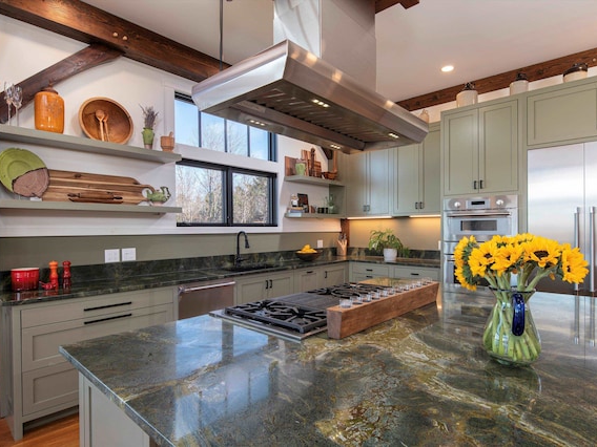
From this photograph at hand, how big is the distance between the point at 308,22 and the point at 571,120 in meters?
2.72

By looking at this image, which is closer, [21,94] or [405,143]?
[405,143]

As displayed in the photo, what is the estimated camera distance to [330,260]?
4.31 metres

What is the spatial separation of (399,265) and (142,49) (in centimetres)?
341

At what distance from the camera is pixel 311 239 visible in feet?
15.5

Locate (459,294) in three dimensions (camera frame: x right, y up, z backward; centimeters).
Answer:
(96, -42, -197)

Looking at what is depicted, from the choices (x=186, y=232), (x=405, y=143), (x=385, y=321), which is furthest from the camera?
(x=186, y=232)

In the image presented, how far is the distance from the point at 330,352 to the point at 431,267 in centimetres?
302

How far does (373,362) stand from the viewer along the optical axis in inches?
39.6

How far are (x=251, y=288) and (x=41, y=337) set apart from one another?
1.61 meters

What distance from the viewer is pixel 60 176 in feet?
8.54

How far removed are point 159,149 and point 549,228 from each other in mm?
3606

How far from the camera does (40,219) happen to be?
2559mm

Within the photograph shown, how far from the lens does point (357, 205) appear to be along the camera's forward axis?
4798mm

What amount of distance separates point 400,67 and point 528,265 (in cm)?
314

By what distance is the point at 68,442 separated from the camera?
208 centimetres

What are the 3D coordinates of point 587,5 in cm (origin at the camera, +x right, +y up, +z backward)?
(219, 165, -249)

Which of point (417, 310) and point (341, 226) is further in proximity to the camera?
point (341, 226)

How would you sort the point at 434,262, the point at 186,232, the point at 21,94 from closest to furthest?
the point at 21,94, the point at 186,232, the point at 434,262

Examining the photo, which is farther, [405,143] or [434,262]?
[434,262]

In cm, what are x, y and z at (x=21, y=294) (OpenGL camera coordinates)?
(-176, -45, -220)

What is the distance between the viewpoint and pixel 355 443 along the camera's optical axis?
631 mm

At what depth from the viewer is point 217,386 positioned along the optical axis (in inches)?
33.8
